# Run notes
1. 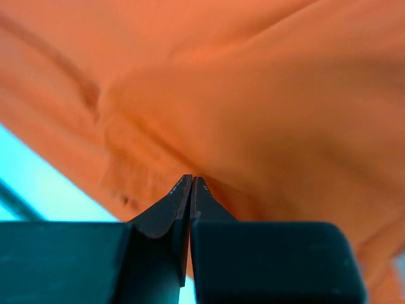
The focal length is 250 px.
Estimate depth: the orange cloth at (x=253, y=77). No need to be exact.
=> Roughly 135 millimetres
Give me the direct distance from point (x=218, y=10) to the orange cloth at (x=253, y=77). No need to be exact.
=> Roughly 40 millimetres
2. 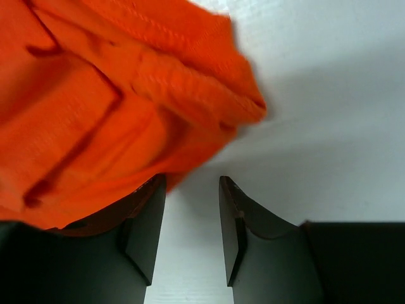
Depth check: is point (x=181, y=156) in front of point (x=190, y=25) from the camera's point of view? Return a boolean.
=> False
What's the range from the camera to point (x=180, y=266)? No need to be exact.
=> Roughly 189 millimetres
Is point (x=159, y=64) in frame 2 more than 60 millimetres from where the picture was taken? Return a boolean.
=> True
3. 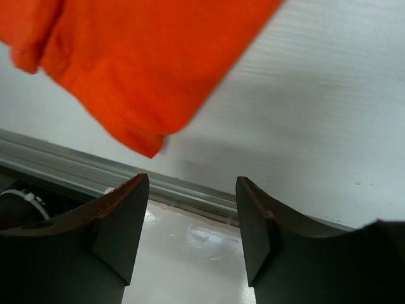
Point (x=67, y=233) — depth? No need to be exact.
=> Roughly 66 millimetres
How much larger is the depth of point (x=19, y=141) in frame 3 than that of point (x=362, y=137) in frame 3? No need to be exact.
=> Roughly 114 millimetres
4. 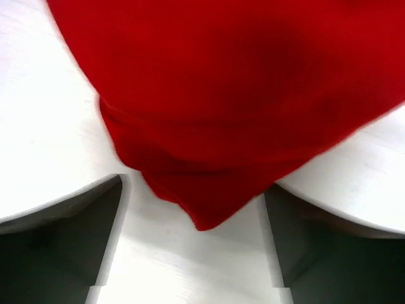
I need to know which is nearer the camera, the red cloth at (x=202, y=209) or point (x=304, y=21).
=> Point (x=304, y=21)
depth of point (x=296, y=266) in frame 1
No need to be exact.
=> Roughly 31 millimetres
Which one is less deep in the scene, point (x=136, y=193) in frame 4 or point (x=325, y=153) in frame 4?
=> Point (x=325, y=153) in frame 4
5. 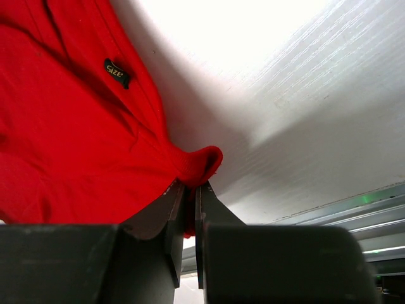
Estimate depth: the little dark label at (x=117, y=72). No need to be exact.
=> Roughly 134 millimetres
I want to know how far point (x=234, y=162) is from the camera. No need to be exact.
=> Roughly 160 millimetres
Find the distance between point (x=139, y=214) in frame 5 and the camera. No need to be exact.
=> Roughly 89 millimetres
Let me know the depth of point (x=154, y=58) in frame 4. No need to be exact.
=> Roughly 129 millimetres
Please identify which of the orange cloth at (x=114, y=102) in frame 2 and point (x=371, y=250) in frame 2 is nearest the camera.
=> Point (x=371, y=250) in frame 2
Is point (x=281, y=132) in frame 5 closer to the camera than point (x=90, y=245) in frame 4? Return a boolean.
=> False
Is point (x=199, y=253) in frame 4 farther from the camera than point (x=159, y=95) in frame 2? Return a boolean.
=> True
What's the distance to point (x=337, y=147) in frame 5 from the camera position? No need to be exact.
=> Roughly 125 millimetres
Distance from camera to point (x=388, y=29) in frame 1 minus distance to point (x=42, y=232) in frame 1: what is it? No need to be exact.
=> Roughly 72 millimetres
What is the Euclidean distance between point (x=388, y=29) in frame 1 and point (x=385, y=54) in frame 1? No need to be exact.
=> Roughly 10 millimetres
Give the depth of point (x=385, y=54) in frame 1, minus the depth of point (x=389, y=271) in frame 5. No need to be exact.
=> -34 millimetres
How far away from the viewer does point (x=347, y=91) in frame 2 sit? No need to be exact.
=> Roughly 113 millimetres
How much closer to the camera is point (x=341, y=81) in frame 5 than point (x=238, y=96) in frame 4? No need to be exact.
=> 25 millimetres
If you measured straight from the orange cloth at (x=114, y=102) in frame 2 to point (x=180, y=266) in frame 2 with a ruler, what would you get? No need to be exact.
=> Roughly 130 millimetres
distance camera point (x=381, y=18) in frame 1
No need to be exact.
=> Roughly 106 millimetres
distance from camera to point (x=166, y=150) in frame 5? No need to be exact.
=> Roughly 139 millimetres
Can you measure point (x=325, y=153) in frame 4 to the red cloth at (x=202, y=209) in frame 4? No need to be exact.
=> Roughly 79 millimetres
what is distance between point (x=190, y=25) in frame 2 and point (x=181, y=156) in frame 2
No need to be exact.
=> Roughly 68 millimetres
